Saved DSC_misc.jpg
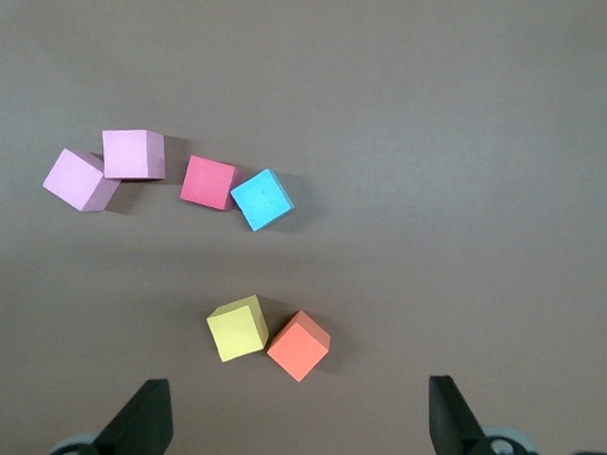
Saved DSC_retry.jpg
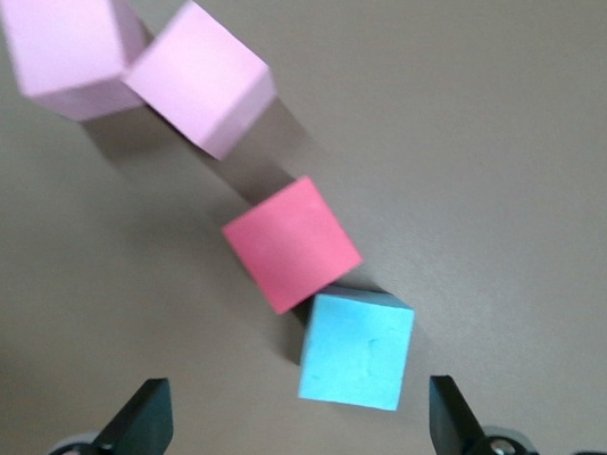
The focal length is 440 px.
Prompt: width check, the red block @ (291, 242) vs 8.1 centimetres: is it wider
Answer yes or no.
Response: no

